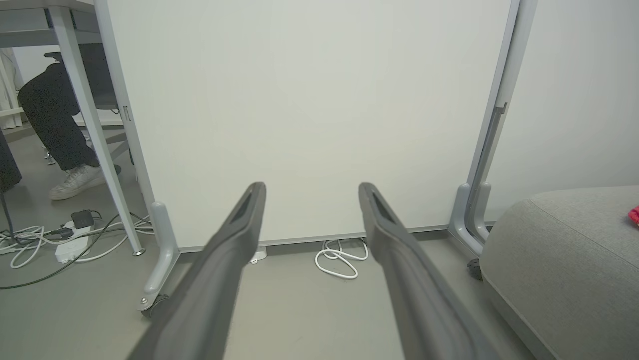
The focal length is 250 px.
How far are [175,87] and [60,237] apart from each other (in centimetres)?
84.3

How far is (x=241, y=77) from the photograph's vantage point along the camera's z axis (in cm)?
58.5

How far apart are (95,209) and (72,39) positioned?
85.1cm

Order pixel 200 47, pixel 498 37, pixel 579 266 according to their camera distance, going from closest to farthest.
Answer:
1. pixel 579 266
2. pixel 200 47
3. pixel 498 37

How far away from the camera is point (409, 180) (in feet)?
2.52

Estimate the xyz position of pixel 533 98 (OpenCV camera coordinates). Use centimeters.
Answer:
(64.3, -22.3, 70.9)

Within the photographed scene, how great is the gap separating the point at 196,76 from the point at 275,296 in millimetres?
614

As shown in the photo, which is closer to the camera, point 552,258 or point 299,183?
point 552,258

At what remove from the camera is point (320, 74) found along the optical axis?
0.61 m

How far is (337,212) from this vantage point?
77.8 centimetres

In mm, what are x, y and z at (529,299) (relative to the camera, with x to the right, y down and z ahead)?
(423, 256, 471)

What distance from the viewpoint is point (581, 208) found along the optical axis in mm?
452

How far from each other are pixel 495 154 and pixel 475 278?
398mm

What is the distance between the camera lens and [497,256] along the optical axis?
55.9cm

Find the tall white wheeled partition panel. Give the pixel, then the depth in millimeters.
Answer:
[310, 100], 628 millimeters

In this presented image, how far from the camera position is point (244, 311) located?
641 millimetres

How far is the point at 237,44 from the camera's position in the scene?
555mm

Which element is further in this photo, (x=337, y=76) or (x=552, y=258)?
(x=337, y=76)
